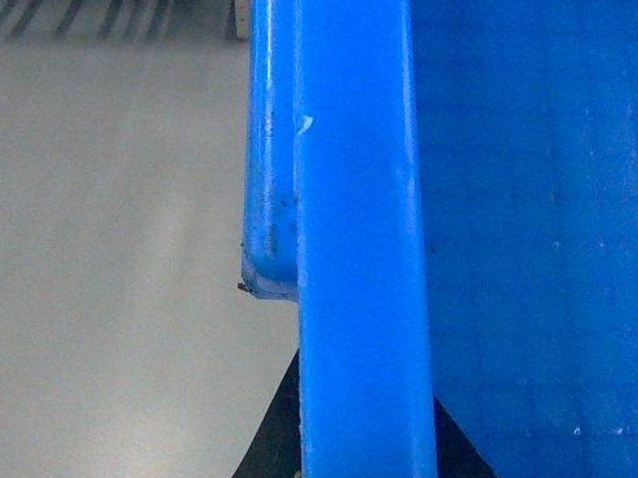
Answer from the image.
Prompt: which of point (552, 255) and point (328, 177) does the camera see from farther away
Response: point (552, 255)

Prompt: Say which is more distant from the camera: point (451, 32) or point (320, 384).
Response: point (451, 32)

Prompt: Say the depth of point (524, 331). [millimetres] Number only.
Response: 220

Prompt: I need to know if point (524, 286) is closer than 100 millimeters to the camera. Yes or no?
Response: No

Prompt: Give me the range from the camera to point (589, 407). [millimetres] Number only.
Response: 217

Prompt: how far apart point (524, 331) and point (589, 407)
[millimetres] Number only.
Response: 40

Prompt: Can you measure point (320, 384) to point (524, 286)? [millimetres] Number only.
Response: 185

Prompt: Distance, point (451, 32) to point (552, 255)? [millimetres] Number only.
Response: 112

